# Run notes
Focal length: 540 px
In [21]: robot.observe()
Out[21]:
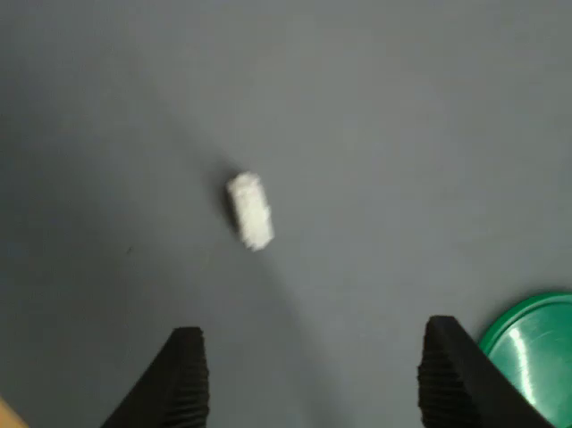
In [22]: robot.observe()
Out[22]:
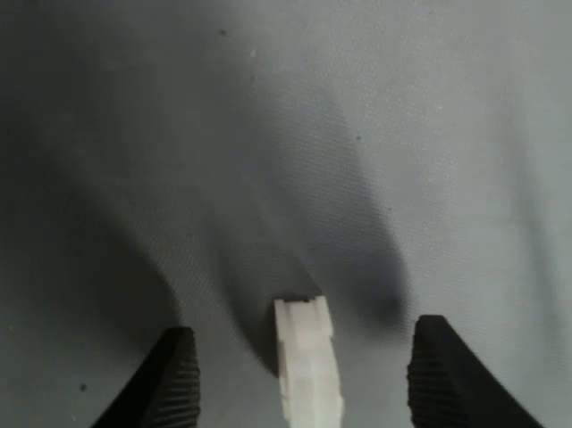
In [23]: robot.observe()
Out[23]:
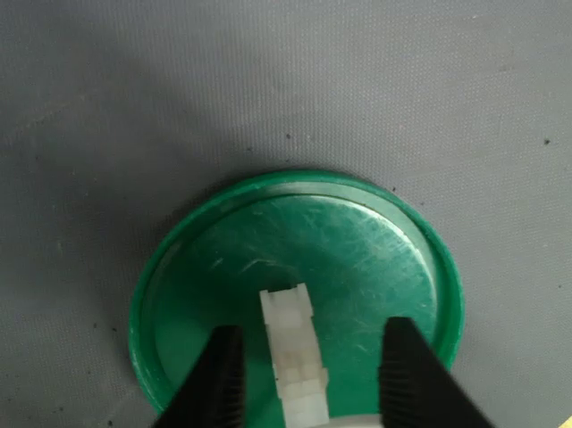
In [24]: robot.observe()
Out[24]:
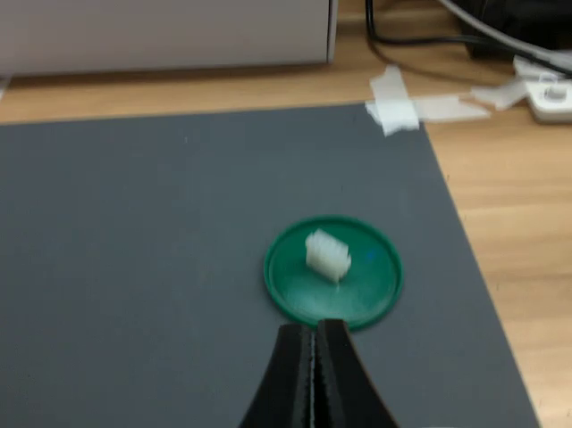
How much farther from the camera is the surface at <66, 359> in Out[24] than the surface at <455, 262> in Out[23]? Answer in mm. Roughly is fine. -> 164 mm
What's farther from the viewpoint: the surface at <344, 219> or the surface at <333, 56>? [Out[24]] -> The surface at <333, 56>
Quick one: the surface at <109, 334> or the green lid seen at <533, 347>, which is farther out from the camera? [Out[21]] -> The green lid seen at <533, 347>
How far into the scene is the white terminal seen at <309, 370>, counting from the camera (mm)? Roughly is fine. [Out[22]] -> 108 mm
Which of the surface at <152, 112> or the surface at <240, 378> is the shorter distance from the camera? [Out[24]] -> The surface at <240, 378>
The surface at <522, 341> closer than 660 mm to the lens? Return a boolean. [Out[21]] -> True
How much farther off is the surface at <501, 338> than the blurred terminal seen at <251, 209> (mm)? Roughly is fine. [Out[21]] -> 55 mm
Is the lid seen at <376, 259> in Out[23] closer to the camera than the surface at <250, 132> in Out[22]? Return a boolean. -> False
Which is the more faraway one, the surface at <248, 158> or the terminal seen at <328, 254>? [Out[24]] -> The surface at <248, 158>
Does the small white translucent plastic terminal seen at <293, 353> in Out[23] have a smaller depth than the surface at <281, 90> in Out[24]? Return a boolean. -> True
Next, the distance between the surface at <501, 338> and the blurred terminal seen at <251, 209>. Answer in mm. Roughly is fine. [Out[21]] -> 146 mm
